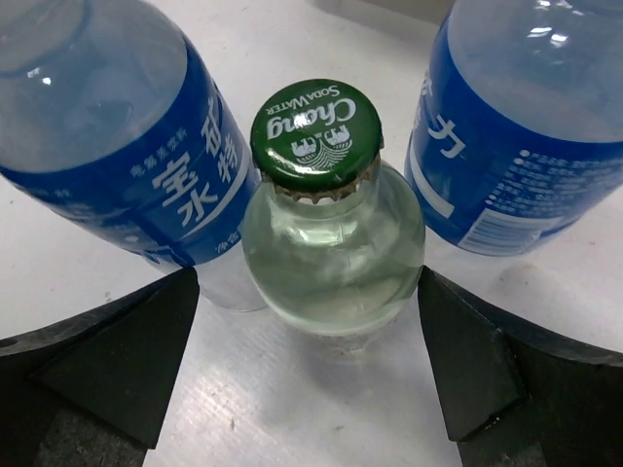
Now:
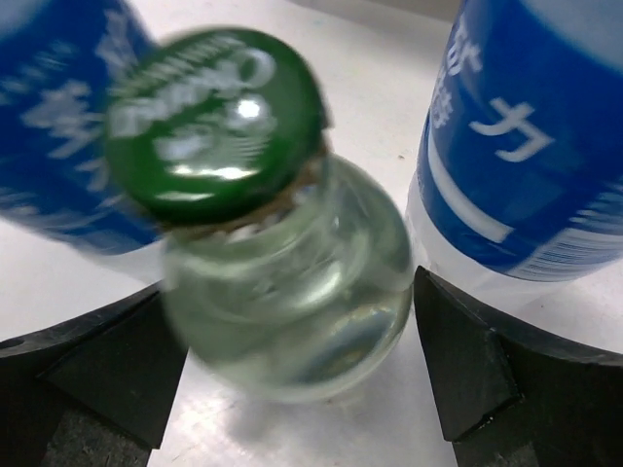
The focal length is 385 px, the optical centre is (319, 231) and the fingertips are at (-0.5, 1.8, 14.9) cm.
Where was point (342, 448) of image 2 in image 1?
[349, 404]
